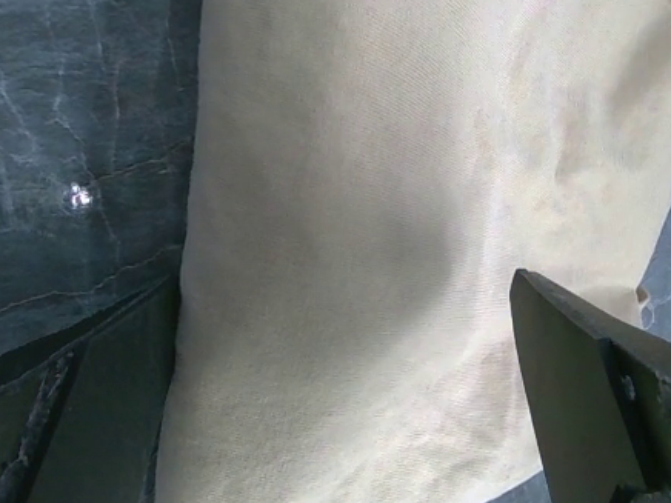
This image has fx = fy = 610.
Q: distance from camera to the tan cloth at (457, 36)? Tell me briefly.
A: About 5.8 inches.
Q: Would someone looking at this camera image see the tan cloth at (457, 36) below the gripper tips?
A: No.
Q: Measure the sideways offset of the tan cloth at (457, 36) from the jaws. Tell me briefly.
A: Roughly 1.1 inches right for the tan cloth at (457, 36).
